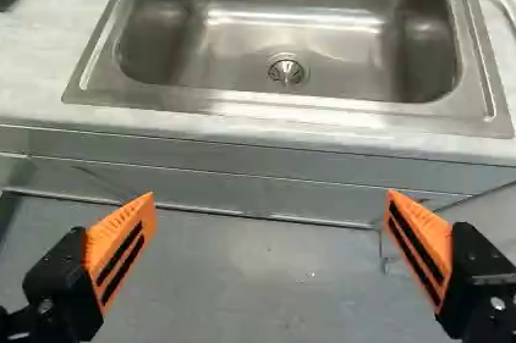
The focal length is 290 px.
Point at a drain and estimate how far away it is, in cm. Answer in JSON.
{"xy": [285, 71], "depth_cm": 70.3}
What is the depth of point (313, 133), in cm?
39.4
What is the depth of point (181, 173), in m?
0.612
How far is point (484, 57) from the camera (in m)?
0.431
